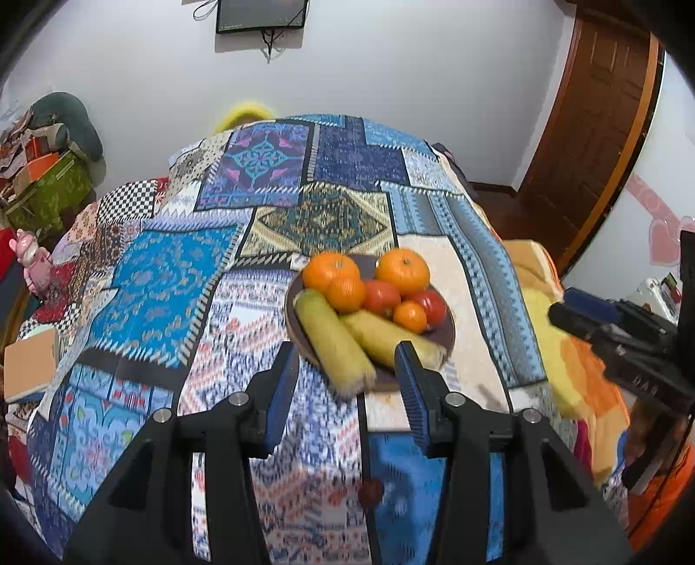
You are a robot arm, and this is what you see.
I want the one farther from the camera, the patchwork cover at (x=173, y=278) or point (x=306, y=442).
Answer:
The patchwork cover at (x=173, y=278)
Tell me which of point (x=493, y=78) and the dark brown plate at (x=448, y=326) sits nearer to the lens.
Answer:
The dark brown plate at (x=448, y=326)
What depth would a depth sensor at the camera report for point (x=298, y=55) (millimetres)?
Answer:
914 millimetres
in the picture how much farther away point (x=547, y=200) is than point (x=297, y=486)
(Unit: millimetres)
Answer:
1432 millimetres
